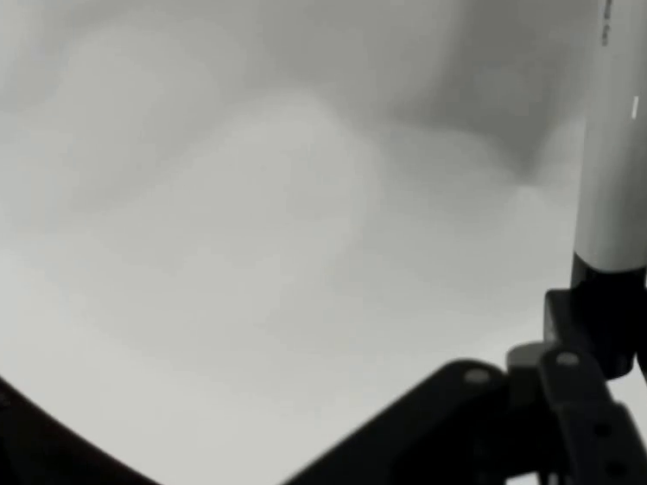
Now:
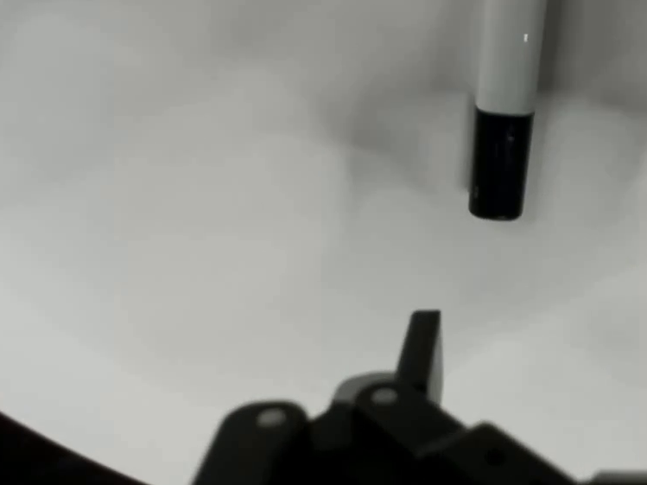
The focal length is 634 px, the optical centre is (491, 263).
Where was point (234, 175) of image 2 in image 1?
[337, 280]
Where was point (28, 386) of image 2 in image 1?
[173, 461]
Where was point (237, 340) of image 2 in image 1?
[342, 410]
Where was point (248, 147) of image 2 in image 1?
[347, 257]
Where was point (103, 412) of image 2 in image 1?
[233, 478]
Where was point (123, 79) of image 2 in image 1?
[249, 215]
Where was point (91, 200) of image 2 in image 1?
[224, 309]
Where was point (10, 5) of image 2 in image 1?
[164, 170]
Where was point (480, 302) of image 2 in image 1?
hidden
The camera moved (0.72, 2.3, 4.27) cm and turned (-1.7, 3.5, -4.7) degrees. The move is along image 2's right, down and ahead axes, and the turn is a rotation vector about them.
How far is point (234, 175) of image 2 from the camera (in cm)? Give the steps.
Same point in image 1: (337, 280)
Lens distortion: small
With the camera's turn undone = (337, 280) rotated by (1.7, -3.5, 4.7) degrees = (295, 247)
Parallax in y = 247 - 175 = 72 px
Pixels from centre = 247 - 263 = -16 px
Depth = (focal length * move down - pixels from centre * move ahead) / parallax = (634 * 2.3 - (-16) * 4.27) / 72 = (1458.2 - (-68.32)) / 72 = 1526.52 / 72 = 21.2 cm
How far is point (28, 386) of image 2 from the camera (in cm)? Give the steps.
Same point in image 1: (173, 461)
Lens distortion: small
With the camera's turn undone = (173, 461) rotated by (1.7, -3.5, 4.7) degrees = (111, 418)
Parallax in x = 111 - 28 = 83 px
Pixels from centre = 111 - 491 = -380 px
Depth = (focal length * move right - pixels from centre * move ahead) / parallax = (634 * 0.72 - (-380) * 4.27) / 83 = (456.48 - (-1622.6)) / 83 = 2079.08 / 83 = 25.0 cm
